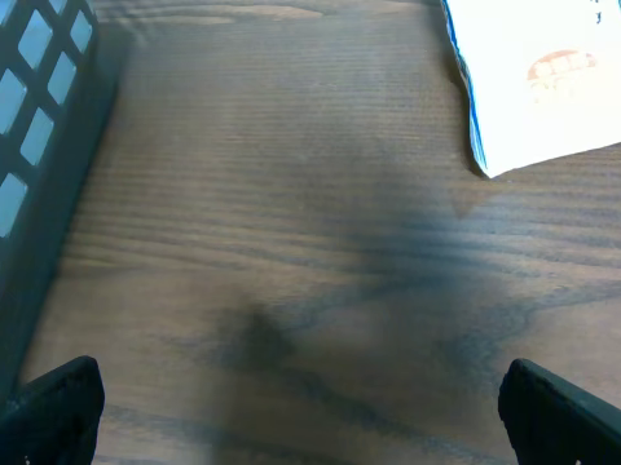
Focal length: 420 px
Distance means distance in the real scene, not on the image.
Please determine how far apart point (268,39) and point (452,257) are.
181 mm.
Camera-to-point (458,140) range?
218 mm.
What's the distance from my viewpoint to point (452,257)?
192 mm.
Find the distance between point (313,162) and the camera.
223 mm.
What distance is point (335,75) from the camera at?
248 mm.
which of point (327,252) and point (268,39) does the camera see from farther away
Point (268,39).
